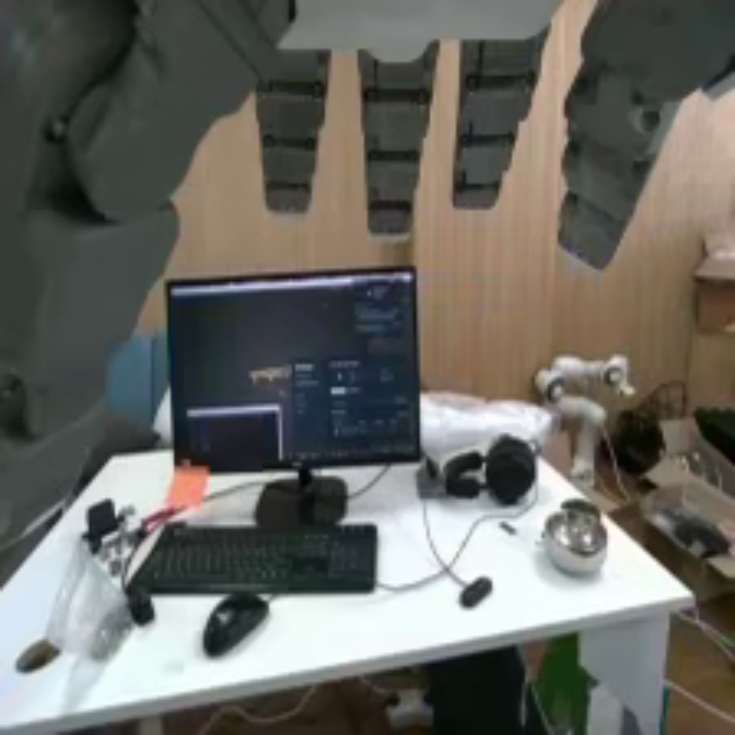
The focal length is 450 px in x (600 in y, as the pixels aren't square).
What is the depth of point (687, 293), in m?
3.093
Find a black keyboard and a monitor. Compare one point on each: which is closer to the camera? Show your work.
Black keyboard: pixel (188, 559), depth ≈ 85.2 cm
Monitor: pixel (303, 372), depth ≈ 98.9 cm
Comparison: 85.2 < 98.9
Answer: black keyboard
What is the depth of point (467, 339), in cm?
265.3
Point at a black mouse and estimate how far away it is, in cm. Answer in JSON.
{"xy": [241, 615], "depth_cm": 69.5}
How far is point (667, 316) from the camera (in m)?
3.082
